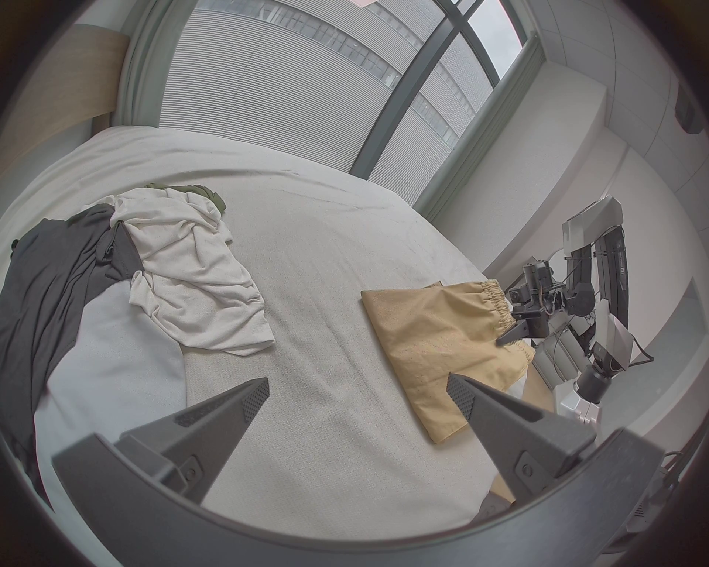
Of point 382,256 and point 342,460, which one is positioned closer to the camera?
point 342,460

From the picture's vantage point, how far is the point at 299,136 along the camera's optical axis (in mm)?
991

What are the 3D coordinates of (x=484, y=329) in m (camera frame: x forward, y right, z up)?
(0.278, 0.217, -0.076)

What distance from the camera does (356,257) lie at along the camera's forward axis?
0.414m

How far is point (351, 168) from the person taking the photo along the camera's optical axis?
1352 mm

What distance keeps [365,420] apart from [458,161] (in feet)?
6.610

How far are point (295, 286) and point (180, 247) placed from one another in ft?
0.527

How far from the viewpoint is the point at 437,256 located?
72.6 cm

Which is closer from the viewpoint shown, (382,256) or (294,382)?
(294,382)

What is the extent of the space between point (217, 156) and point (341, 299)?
0.604 m

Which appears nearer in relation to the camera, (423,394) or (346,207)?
(423,394)

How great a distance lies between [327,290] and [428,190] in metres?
1.758

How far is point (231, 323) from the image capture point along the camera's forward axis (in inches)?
7.09

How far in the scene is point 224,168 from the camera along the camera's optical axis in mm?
402

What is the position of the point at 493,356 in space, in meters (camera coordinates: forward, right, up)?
(0.239, 0.210, -0.109)

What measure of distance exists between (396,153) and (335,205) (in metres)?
1.145

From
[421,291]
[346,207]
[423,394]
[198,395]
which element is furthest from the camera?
[346,207]

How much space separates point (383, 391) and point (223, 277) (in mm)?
239

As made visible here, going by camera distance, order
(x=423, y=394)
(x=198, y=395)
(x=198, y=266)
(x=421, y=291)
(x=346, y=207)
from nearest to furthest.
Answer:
(x=198, y=395), (x=198, y=266), (x=423, y=394), (x=421, y=291), (x=346, y=207)

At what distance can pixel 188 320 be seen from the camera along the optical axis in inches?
5.86

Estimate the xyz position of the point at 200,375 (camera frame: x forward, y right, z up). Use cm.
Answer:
(13.6, -14.2, -8.4)

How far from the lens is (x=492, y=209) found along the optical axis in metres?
1.542

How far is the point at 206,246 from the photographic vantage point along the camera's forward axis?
194 millimetres
